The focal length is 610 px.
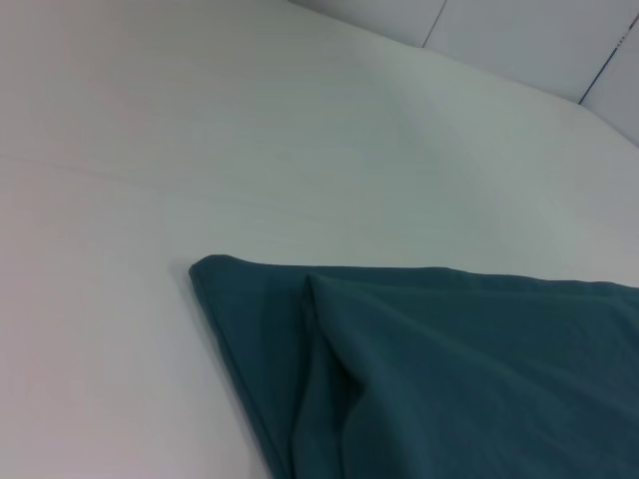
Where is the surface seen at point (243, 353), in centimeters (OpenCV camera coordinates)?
(-3.3, 5.2, 28.4)

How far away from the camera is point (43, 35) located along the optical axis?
0.472 m

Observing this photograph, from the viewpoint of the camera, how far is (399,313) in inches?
14.06

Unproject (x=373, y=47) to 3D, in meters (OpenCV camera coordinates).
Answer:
(0.088, -0.283, 0.881)

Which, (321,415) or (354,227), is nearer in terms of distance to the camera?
(321,415)

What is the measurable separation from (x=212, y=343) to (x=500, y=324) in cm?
20.6

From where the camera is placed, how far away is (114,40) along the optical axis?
521 mm

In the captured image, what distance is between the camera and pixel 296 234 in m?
0.388

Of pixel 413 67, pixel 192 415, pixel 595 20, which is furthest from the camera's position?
pixel 595 20

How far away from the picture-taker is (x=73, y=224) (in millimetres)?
309

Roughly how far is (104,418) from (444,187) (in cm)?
40.3

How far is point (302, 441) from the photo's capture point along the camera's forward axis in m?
0.257

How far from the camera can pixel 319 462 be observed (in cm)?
25.2

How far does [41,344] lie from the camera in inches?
9.59

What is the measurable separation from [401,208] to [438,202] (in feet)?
0.187

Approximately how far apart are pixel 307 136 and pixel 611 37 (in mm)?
853

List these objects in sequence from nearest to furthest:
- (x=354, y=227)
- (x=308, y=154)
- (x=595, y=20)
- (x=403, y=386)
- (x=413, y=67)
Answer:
(x=403, y=386) → (x=354, y=227) → (x=308, y=154) → (x=413, y=67) → (x=595, y=20)

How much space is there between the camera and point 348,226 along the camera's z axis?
16.72 inches

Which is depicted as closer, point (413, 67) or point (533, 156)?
point (533, 156)

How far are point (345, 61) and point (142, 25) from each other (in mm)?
276

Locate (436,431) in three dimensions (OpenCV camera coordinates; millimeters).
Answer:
(58, 88, 286)

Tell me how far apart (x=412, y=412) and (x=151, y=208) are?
0.181 m
